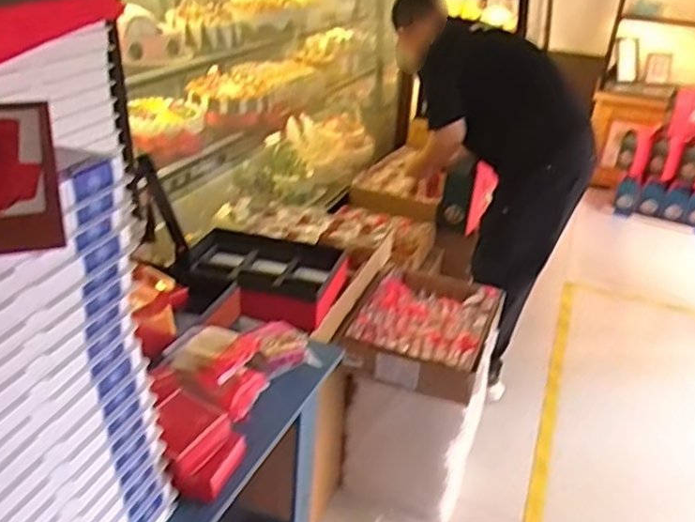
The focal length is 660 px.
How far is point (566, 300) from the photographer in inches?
106.50

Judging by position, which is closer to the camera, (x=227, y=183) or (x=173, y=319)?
(x=173, y=319)

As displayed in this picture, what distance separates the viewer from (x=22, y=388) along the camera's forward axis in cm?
59.6

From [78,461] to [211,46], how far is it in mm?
1458

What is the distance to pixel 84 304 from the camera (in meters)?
0.66

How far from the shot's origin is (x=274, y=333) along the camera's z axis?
1164 millimetres

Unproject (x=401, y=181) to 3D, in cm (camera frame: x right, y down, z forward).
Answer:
(22.2, -32.5, 271.7)

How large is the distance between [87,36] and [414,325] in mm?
957

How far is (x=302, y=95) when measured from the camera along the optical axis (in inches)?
89.52

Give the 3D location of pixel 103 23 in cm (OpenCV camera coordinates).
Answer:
(-38.9, -37.9, 103.3)

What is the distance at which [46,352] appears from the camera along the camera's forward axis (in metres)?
0.62

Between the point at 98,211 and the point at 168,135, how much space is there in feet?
3.98

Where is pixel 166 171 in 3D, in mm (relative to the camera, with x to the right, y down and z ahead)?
(-434, -215, 1560)

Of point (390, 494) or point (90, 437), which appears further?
point (390, 494)

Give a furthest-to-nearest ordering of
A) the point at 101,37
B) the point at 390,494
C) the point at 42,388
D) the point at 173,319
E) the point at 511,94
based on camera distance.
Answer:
the point at 511,94 → the point at 390,494 → the point at 173,319 → the point at 101,37 → the point at 42,388

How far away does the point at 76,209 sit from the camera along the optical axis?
0.61 m

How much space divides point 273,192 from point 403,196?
554 millimetres

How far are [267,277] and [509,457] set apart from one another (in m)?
1.00

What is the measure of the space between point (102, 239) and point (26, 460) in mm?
226

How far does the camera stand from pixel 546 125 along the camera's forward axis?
6.323 ft

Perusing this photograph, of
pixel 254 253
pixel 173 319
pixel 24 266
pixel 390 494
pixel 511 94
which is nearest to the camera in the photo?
pixel 24 266

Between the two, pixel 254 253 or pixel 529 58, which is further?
pixel 529 58

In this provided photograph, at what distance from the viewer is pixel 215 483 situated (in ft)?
2.94
